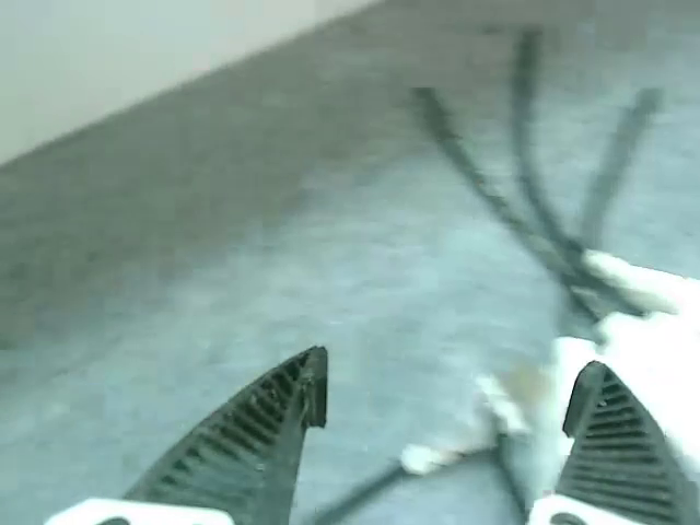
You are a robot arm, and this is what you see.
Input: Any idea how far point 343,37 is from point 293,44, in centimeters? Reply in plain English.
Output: It comes to 2.7 cm.
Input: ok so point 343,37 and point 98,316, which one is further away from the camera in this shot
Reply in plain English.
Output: The farther one is point 343,37.
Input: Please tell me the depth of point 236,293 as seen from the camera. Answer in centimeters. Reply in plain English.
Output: 20.6 cm from the camera.
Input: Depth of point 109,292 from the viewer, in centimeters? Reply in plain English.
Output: The camera is 21.2 cm from point 109,292.
